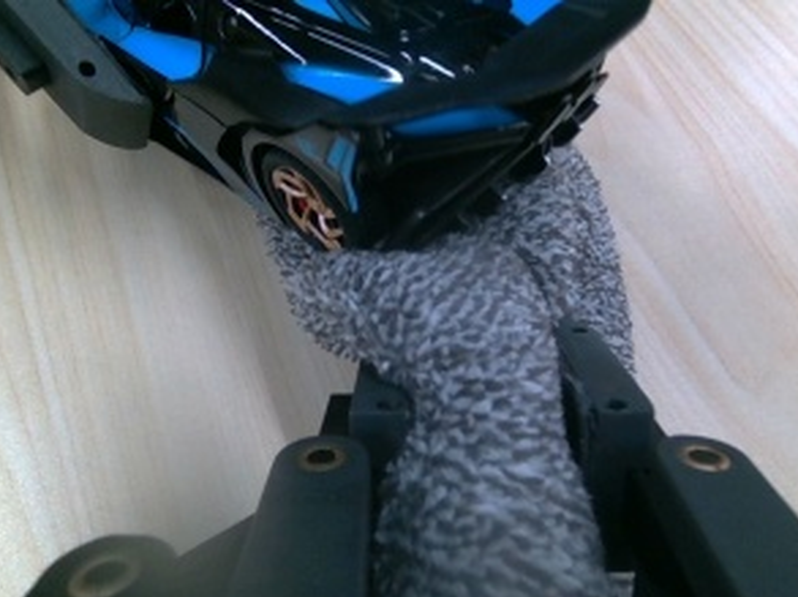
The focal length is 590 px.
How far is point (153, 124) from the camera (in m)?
0.13
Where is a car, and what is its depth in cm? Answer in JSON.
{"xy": [363, 110], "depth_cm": 7.6}
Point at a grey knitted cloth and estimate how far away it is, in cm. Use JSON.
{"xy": [494, 584], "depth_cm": 6.5}
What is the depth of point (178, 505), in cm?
12.1
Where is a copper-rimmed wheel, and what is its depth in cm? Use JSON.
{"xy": [303, 200], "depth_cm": 8.9}
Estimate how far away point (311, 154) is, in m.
0.08
